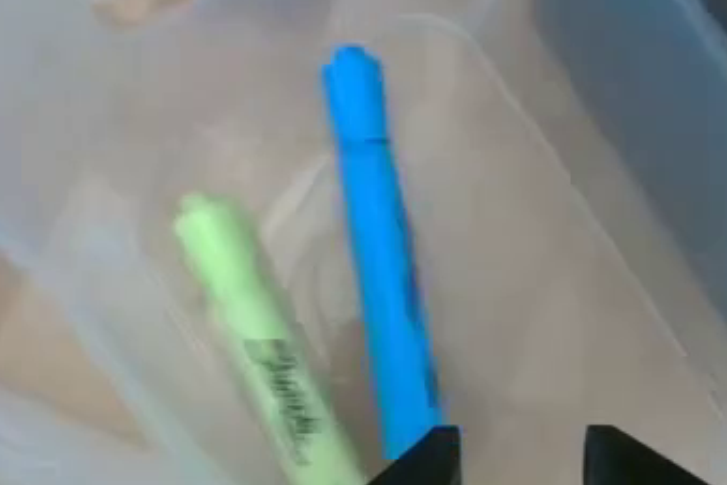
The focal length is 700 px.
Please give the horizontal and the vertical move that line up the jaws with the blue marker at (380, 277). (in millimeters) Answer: left by 27; up by 5
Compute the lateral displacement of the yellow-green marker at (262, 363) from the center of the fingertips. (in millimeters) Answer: left by 57
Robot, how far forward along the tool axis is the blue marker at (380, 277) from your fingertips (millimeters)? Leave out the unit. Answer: 91
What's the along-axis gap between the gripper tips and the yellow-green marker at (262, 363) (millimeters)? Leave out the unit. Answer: 74
